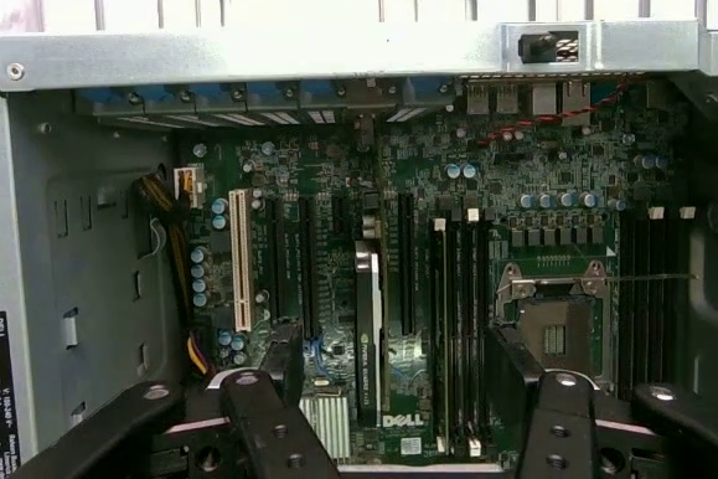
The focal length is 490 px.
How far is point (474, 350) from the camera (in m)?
0.314
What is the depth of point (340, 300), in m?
0.310
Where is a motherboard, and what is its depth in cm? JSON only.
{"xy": [398, 236], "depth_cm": 30.7}
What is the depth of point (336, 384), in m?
0.312
